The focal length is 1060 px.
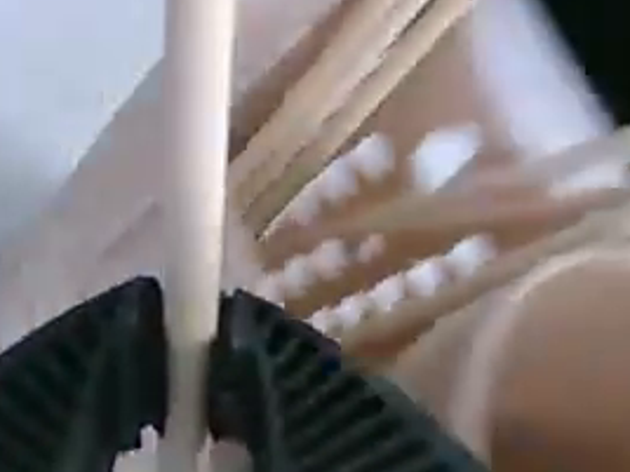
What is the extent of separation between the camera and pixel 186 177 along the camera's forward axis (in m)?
0.126

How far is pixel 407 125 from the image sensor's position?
255mm

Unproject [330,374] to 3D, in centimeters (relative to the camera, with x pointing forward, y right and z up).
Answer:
(11.7, 0.2, -1.5)

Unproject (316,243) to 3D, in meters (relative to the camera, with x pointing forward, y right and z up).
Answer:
(0.252, 0.000, -0.002)

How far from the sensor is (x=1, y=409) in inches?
4.22

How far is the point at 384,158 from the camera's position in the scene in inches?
10.12

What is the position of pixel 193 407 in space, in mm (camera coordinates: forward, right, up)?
(138, -16, -22)

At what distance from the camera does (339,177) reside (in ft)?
0.841

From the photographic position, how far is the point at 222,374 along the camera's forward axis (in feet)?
0.421

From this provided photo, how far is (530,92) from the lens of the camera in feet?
1.433

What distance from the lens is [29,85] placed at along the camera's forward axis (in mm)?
293

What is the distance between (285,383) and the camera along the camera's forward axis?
0.115 m
